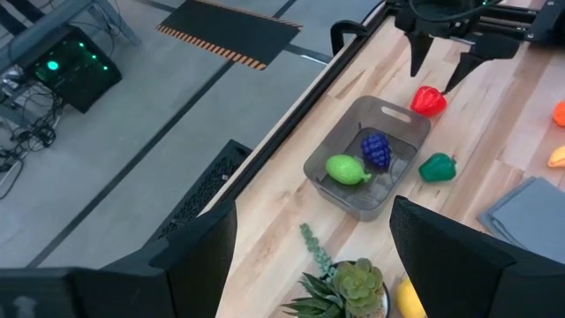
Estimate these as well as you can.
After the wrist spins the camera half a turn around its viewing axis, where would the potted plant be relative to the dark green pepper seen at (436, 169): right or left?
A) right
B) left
A) right
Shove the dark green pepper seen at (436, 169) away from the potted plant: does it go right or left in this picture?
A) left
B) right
B) right
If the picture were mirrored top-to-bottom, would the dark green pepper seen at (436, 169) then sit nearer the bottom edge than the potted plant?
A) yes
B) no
A) yes
